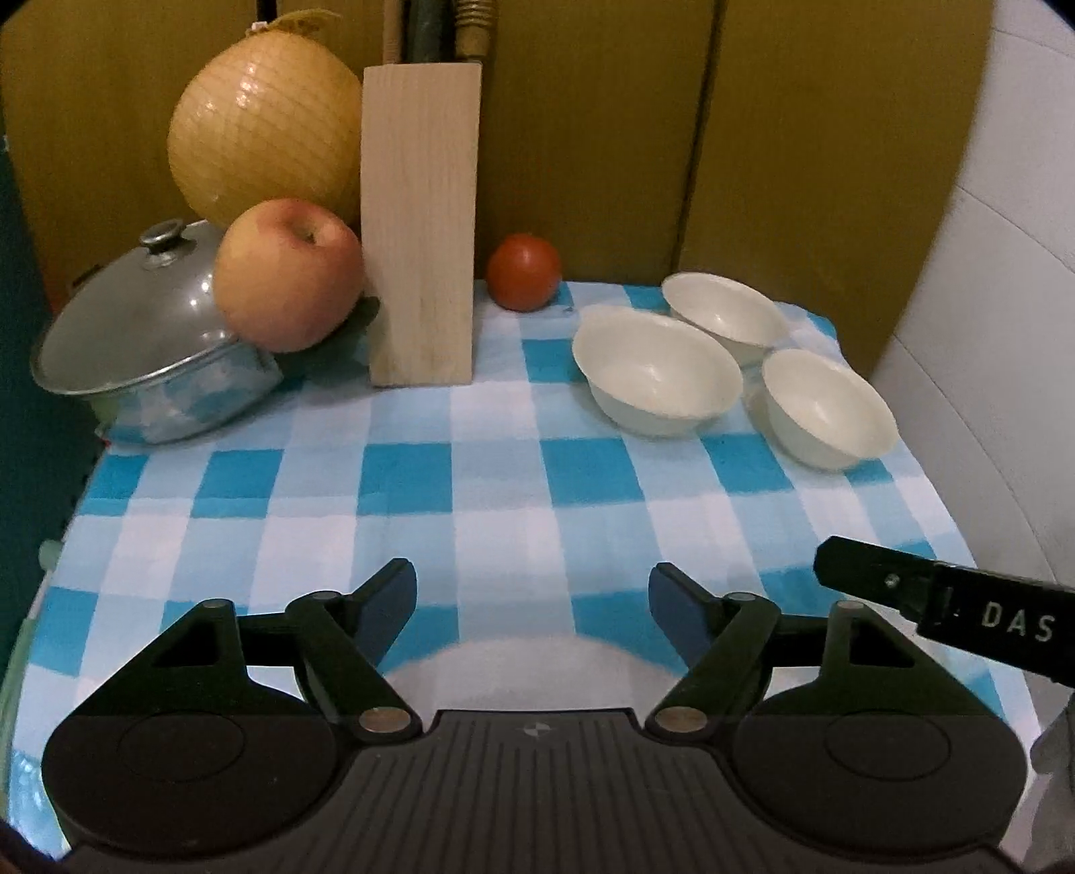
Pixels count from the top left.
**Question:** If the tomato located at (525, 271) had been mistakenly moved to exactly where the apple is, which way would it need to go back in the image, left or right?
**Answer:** right

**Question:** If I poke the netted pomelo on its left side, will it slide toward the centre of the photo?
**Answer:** yes

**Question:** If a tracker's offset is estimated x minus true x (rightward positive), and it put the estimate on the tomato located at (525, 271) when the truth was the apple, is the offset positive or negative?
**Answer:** positive

